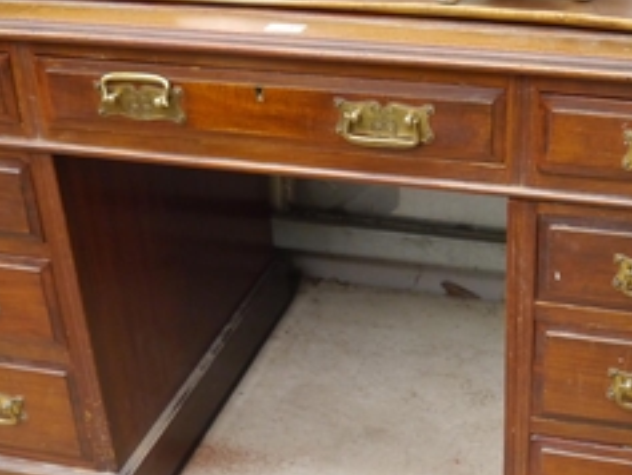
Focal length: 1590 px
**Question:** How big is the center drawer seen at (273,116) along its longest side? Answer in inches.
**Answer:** Measured end to end, the center drawer seen at (273,116) is approximately 20.3 in.

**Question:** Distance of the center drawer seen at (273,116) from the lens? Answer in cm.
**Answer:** The camera is separated from the center drawer seen at (273,116) by 178.0 cm.

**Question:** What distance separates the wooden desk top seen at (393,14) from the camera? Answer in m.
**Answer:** From the viewpoint of this photo, the wooden desk top seen at (393,14) is 1.767 m away.

